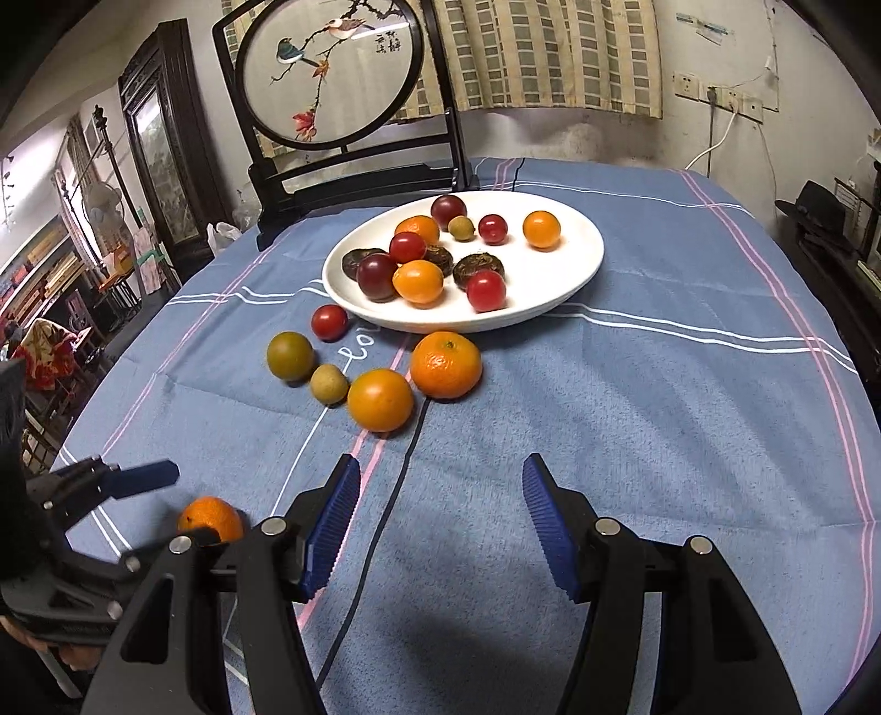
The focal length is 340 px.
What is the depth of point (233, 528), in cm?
15.0
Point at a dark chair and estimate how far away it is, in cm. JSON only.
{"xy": [352, 176], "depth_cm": 44.9}
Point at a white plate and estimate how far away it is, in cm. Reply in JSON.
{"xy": [578, 241], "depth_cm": 28.7}
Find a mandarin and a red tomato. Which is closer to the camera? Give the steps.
Mandarin: at (446, 363), depth ≈ 19.5 cm
Red tomato: at (329, 322), depth ≈ 26.1 cm
Comparison: 19.5 < 26.1
Closer: mandarin
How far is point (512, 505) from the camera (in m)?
0.157
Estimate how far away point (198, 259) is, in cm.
138.3
